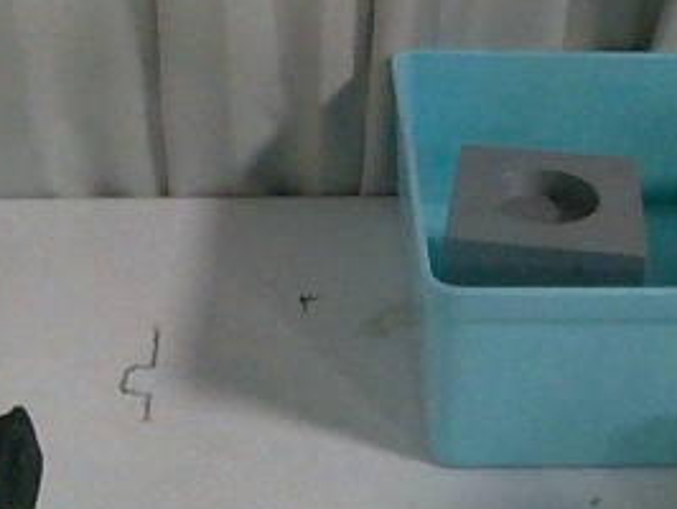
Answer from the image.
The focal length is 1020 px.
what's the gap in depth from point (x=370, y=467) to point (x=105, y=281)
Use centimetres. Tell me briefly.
The range offset of point (x=105, y=281) beyond point (x=370, y=467) is 11.2 centimeters.

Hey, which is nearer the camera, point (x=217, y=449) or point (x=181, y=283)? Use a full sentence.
Measured from the camera, the closer of point (x=217, y=449) and point (x=181, y=283) is point (x=217, y=449).

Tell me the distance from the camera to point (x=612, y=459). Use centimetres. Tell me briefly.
The picture puts point (x=612, y=459) at a depth of 44.5 centimeters.

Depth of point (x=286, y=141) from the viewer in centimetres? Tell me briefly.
Point (x=286, y=141) sits 61.5 centimeters from the camera.

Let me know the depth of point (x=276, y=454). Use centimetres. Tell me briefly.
The scene depth at point (x=276, y=454) is 45.7 centimeters.

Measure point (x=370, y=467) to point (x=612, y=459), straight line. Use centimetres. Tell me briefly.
As the crow flies, point (x=370, y=467) to point (x=612, y=459) is 10.5 centimeters.

